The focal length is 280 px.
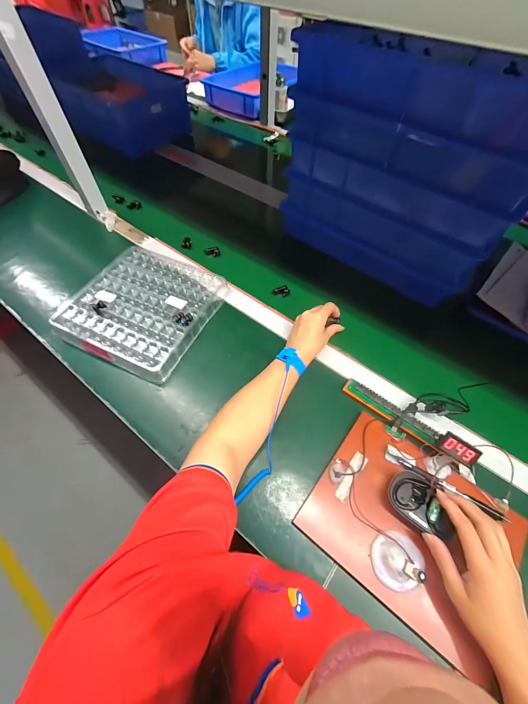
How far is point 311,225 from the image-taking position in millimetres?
639

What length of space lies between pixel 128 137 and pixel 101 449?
1137 millimetres

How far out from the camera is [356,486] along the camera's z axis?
40.4 cm

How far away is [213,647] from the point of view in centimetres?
17.7

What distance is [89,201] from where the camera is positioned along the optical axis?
2.325 ft

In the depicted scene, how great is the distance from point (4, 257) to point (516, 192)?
1.321m

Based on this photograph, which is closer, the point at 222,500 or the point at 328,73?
the point at 222,500

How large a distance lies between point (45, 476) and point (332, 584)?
3.949 feet

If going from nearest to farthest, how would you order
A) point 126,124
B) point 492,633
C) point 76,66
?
1. point 492,633
2. point 126,124
3. point 76,66

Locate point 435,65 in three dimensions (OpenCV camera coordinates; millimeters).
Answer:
(210, -351, 347)

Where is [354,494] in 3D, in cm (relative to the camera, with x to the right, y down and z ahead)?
(12.8, 20.0, 39.9)

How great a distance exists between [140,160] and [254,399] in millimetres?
976

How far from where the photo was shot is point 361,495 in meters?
0.398

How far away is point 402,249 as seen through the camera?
54.2cm

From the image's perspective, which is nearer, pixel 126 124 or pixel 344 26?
pixel 344 26

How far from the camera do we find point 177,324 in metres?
0.535

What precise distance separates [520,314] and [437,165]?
33.6cm

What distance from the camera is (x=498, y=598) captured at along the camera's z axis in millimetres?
293

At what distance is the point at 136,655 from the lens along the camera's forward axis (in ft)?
0.510

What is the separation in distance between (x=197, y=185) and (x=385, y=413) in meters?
1.102

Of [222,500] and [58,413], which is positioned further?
[58,413]

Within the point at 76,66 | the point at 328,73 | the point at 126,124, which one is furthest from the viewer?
the point at 76,66

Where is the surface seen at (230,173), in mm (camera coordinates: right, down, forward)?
(-131, -690, 1099)
